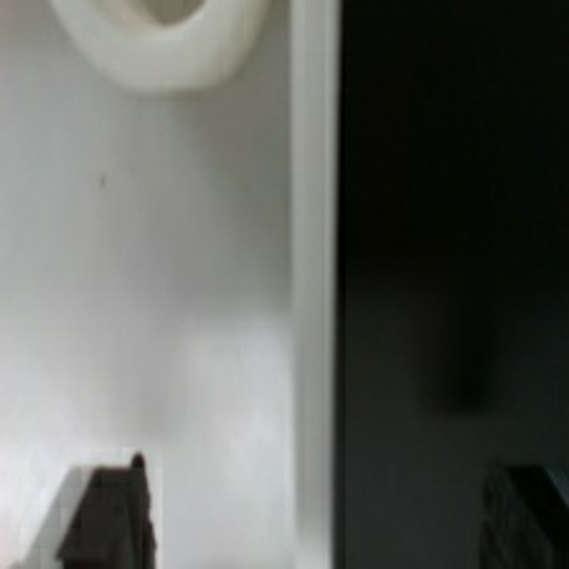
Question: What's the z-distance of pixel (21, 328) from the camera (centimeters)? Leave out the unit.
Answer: 9

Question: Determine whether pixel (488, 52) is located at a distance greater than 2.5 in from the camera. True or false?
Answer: True.

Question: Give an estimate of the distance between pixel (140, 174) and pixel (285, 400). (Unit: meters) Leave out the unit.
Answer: 0.04

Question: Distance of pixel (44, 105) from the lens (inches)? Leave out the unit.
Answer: 3

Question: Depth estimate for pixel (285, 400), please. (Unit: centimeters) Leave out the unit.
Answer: 10

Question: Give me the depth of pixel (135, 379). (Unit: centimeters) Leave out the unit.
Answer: 10

